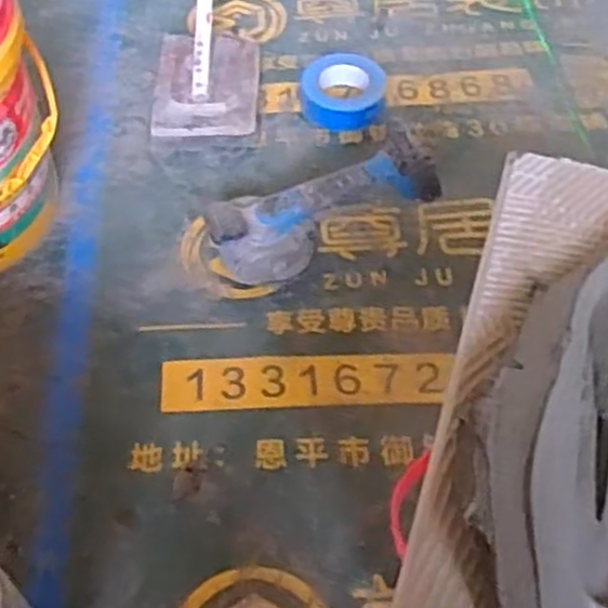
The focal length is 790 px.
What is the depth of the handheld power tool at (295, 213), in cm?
101.4
